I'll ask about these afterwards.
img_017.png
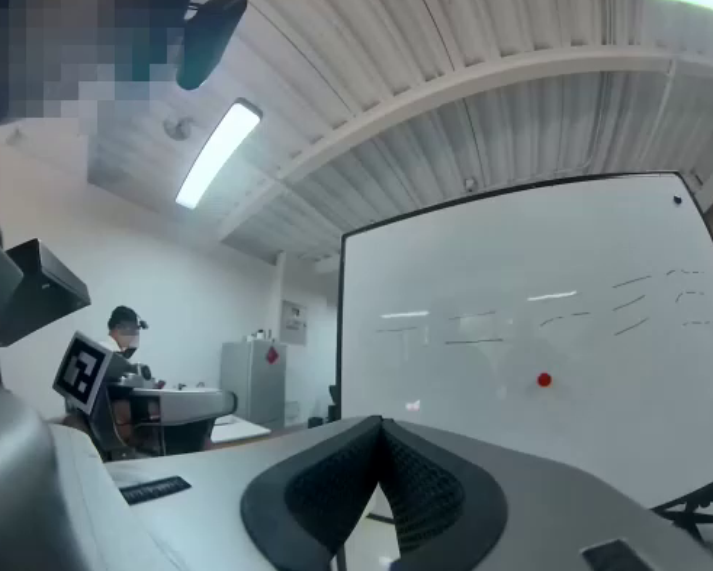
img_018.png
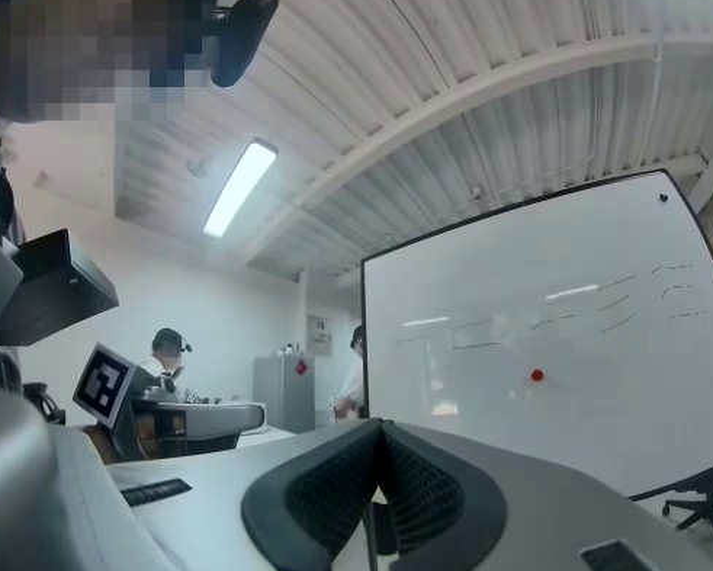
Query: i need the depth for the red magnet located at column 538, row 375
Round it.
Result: About 50 centimetres.
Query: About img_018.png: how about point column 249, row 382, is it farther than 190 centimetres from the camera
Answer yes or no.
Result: Yes
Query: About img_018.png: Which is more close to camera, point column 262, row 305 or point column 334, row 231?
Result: It's point column 334, row 231.
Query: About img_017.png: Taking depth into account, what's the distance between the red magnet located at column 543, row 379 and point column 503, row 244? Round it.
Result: I get 42 centimetres.
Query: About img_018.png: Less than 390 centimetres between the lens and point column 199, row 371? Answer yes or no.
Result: Yes
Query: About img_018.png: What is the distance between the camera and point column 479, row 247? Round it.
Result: 75 centimetres from the camera.
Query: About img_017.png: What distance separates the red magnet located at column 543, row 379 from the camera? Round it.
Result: 42 centimetres.
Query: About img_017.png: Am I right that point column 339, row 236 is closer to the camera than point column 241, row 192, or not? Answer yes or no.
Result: No
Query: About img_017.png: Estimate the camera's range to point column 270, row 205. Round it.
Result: Somewhere near 280 centimetres.
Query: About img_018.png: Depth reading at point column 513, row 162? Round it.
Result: I'd estimate 192 centimetres.
